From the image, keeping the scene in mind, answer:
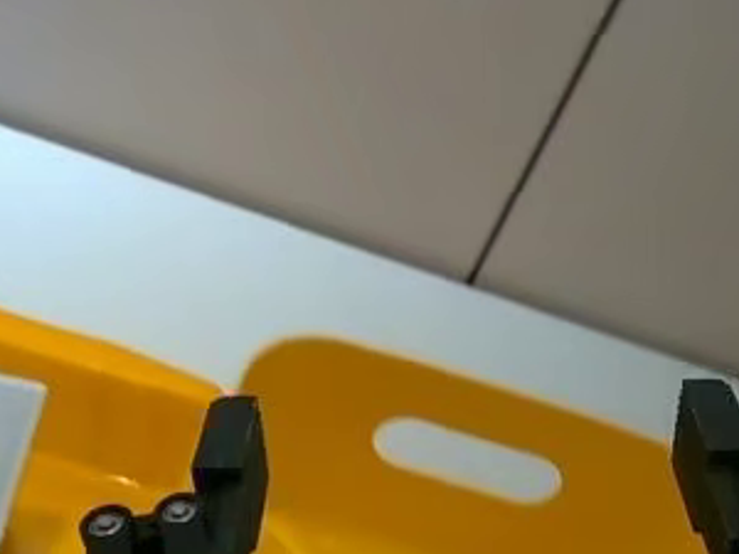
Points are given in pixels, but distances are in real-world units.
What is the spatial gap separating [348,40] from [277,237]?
0.412 feet

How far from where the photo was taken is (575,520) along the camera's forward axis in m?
0.41

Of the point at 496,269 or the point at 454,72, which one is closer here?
the point at 454,72

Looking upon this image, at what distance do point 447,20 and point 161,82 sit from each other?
0.15 meters

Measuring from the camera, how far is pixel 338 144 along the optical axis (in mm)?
527

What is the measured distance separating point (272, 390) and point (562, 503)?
0.14m

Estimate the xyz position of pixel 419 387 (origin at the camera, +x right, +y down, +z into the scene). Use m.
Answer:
(0.020, 0.043, 0.372)

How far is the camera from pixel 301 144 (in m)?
0.53

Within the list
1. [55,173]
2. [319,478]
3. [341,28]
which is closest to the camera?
[319,478]

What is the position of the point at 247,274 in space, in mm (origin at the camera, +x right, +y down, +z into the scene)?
(-64, -1, 528)

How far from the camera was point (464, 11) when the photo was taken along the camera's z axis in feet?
1.51

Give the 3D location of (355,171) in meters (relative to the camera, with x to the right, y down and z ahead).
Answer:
(-0.007, -0.058, 0.539)

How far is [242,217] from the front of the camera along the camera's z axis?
555 mm

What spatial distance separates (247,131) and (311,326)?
0.11 m

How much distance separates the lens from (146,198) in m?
0.54

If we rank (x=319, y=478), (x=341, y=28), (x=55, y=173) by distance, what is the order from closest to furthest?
(x=319, y=478) < (x=341, y=28) < (x=55, y=173)

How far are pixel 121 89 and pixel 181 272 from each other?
0.335 ft

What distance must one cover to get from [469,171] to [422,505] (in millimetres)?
194

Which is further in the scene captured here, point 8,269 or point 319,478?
point 8,269

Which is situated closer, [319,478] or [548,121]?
[319,478]

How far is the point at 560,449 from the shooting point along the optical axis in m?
0.39

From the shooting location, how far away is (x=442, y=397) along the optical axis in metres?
0.37

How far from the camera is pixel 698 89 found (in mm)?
472
